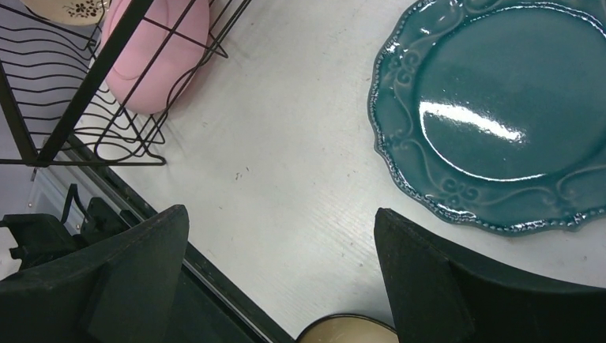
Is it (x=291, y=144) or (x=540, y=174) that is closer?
(x=540, y=174)

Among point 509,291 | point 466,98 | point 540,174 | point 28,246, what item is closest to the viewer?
point 509,291

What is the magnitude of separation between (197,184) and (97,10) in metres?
0.33

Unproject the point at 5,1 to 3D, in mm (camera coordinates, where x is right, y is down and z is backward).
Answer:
(-408, -233, -447)

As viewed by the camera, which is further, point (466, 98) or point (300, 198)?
point (300, 198)

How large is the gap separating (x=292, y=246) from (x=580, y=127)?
254 millimetres

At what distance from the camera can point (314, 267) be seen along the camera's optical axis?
1.117 feet

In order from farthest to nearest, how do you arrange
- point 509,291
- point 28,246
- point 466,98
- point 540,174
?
point 28,246, point 466,98, point 540,174, point 509,291

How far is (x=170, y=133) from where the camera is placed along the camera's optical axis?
447mm

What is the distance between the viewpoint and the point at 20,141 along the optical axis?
0.33 meters

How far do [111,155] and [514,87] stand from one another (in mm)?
512

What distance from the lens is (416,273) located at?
0.10 m

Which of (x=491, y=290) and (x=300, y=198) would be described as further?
(x=300, y=198)

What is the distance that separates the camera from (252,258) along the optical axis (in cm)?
37.6

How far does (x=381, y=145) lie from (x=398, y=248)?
0.599ft

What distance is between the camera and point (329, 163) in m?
0.34

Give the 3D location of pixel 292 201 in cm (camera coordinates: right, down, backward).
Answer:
(-1.1, 3.1, -35.6)

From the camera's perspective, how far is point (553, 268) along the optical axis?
9.96 inches

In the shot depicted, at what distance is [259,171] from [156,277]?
10.64 inches

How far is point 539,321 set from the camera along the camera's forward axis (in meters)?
0.06

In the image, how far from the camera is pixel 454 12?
276 mm

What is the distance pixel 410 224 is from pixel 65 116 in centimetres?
30.4

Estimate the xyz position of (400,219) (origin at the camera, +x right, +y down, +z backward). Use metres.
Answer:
(0.035, 0.017, -0.125)
